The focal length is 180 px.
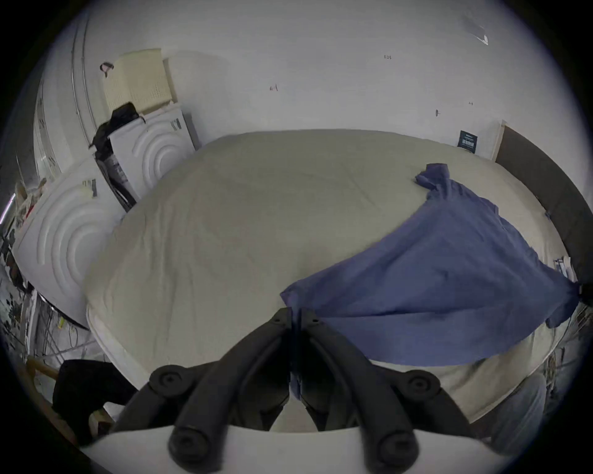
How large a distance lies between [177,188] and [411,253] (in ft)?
2.288

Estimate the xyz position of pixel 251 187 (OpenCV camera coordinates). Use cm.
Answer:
(-11.8, -13.2, 43.6)

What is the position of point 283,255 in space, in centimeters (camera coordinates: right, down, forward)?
(-2.1, 2.9, 28.2)

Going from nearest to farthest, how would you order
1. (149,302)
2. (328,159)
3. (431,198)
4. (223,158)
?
(149,302)
(431,198)
(328,159)
(223,158)

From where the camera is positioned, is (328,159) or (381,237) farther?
(328,159)

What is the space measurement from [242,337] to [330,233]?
216 mm

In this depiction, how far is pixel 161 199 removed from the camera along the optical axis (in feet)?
1.592

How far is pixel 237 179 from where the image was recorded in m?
0.480

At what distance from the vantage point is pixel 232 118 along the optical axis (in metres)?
0.913

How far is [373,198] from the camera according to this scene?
355 mm

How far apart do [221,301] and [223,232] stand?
145 mm

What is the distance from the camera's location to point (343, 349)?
0.210 ft

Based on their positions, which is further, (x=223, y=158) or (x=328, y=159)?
(x=223, y=158)

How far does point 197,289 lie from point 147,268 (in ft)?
0.557

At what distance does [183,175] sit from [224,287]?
0.587 metres

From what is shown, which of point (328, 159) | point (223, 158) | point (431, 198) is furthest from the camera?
point (223, 158)

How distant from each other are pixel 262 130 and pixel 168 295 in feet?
3.457

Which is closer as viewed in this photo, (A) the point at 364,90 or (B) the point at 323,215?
(B) the point at 323,215

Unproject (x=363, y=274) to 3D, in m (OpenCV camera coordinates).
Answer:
(0.094, 0.052, 0.232)

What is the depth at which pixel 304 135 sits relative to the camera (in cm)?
77.0

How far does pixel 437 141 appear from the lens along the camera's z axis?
2.389 ft

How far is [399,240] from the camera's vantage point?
26.3 cm

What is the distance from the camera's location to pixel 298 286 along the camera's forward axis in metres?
0.235
